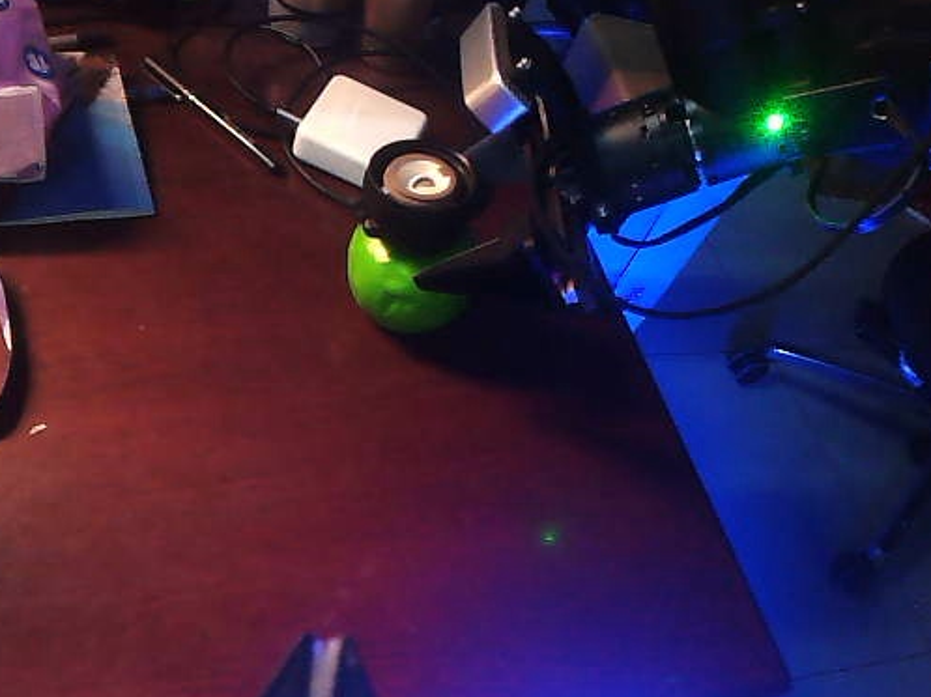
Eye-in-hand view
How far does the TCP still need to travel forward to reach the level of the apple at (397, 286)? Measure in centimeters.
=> 37.4 cm or so.
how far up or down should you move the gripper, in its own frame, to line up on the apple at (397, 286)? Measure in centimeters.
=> The up/down move of the end effector in its own frame that lines it up with the apple at (397, 286) is 14.8 cm down.
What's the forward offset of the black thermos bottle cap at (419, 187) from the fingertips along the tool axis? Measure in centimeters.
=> 37.8 cm along the approach axis.
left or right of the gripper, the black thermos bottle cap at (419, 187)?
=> It's right for the black thermos bottle cap at (419, 187).
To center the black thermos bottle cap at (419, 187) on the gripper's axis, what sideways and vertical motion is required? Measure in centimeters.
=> To center the black thermos bottle cap at (419, 187) on the tool axis, the gripper moves 1.3 cm to the right and 8.8 cm down.
